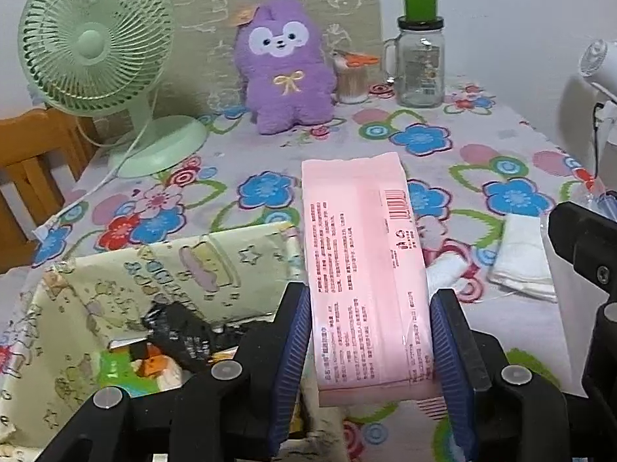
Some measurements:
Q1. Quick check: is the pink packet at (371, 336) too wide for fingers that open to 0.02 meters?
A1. yes

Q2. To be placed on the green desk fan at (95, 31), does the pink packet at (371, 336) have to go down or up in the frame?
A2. up

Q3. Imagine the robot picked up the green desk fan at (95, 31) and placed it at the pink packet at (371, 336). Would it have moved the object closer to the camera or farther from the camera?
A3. closer

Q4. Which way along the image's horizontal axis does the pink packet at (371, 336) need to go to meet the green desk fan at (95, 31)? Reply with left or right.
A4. left

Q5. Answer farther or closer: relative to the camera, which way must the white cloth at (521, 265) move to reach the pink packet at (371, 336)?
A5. closer

